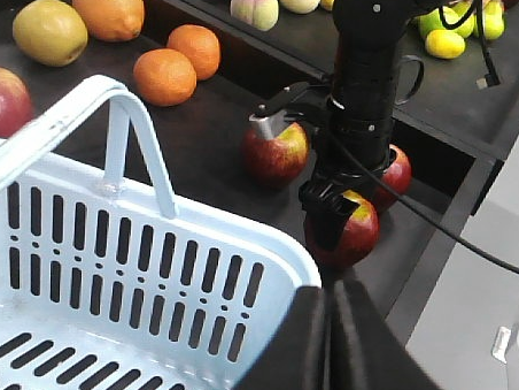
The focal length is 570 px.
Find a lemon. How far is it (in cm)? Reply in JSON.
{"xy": [48, 30], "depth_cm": 70.6}
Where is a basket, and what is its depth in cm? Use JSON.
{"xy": [130, 298], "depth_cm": 45.0}
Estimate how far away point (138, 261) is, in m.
0.43
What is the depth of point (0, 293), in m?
0.47
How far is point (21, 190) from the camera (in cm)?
41.4
